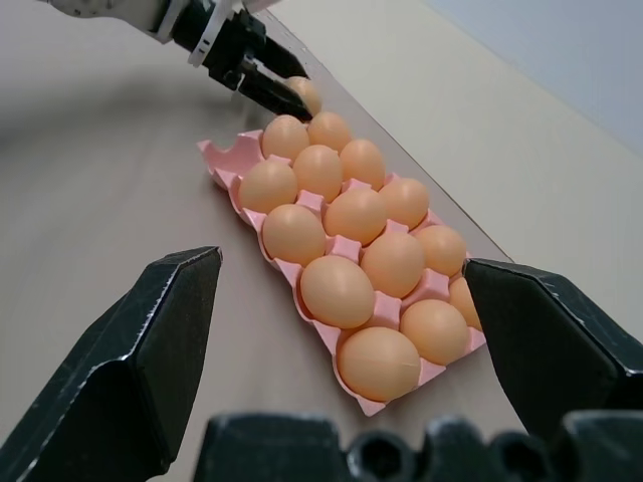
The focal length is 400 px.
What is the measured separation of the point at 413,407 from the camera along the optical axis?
23.4cm

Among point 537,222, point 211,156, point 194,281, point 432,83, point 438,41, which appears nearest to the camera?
point 194,281

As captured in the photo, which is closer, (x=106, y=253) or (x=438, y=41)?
(x=106, y=253)

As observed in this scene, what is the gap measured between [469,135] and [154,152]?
363 mm

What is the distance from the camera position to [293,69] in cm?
39.8

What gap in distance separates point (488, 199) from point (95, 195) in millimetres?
353

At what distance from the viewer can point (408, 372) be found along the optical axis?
0.666ft

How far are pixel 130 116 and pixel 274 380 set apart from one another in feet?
0.876

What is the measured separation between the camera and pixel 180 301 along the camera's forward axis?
7.2cm

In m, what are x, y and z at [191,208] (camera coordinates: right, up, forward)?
(-0.095, 0.023, 0.298)

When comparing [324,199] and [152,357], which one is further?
[324,199]

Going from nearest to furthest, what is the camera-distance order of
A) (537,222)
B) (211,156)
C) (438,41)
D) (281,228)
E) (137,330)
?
(137,330)
(281,228)
(211,156)
(537,222)
(438,41)

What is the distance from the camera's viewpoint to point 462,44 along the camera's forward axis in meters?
0.707

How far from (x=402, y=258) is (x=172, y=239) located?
0.156 metres

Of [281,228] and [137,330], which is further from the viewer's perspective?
[281,228]

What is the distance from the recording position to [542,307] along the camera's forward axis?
7.1cm

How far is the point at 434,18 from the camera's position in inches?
30.59

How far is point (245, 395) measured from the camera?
0.215 metres

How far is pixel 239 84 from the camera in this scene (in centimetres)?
34.8

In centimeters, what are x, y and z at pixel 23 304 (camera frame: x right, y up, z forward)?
(-16.3, -3.7, 21.8)

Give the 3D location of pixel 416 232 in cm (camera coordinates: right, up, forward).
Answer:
(7.4, 0.5, 29.7)

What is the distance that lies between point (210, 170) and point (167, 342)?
0.842 ft
